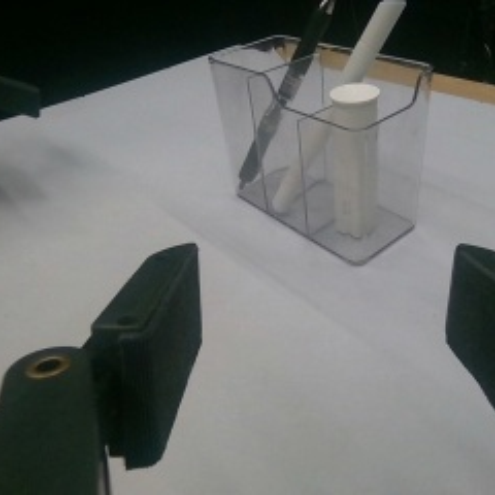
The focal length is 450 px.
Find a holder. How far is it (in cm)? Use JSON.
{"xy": [300, 147], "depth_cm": 24.7}
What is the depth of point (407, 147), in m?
0.24
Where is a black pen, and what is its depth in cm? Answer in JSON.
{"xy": [295, 71], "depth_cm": 27.6}
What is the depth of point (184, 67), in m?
0.64
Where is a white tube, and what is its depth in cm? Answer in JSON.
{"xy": [374, 46], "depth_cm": 24.7}
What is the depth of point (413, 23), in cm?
143.2
